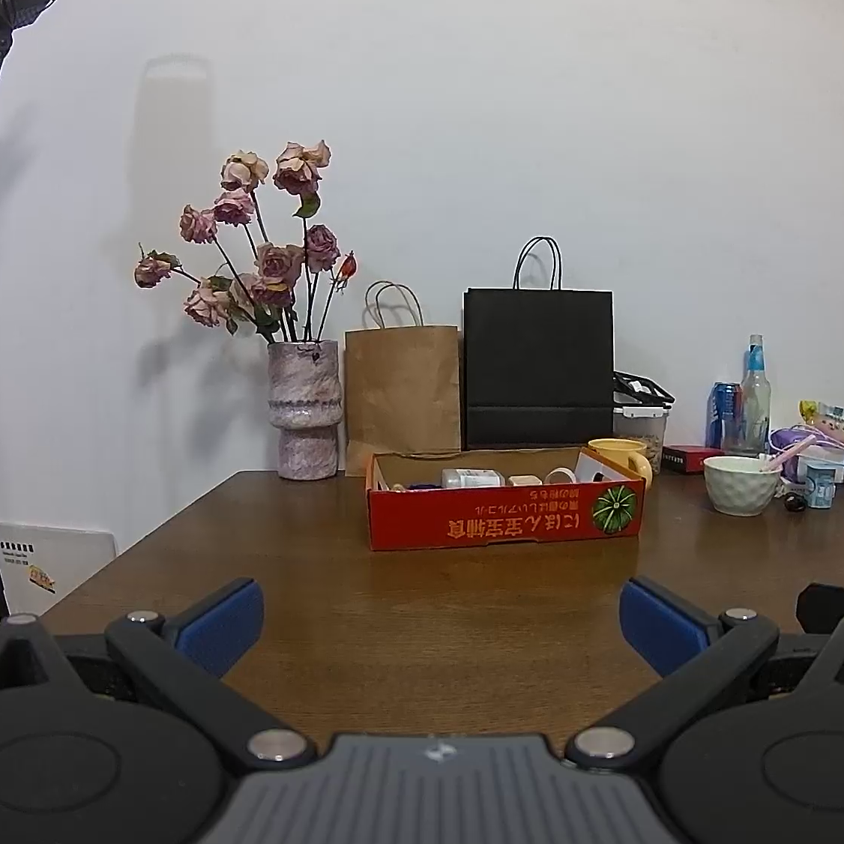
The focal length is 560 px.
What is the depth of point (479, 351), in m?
0.930
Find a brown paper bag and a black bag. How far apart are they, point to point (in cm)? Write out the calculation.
Brown paper bag: pixel (402, 372), depth ≈ 98.0 cm
Black bag: pixel (535, 348), depth ≈ 92.6 cm
Gap in the image plane ≈ 23.1 cm
Depth gap = 98.0 - 92.6 = 5.4 cm
Total distance = √(gap in the image plane² + depth gap²) = √(23.1² + 5.4²) = 23.7 cm
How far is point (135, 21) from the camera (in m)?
0.890
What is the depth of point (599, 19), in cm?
91.2
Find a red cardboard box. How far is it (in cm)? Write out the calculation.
Position in the image: (602, 507)
Opposite edges: (368, 503), (645, 491)
Size in the image = √((645 - 368)² + (503 - 491)²) = 277 px
Actual size ≈ 32.7 cm
Depth = focal length × actual size / size in the image = 560 × 32.7 / 277 = 66.1 cm
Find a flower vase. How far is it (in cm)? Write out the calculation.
Position in the image: (302, 372)
Opposite edges: (269, 411), (341, 409)
Size in the image = √((341 - 269)² + (411 - 409)²) = 72 px
Actual size ≈ 12.6 cm
Depth = focal length × actual size / size in the image = 560 × 12.6 / 72 = 98.0 cm
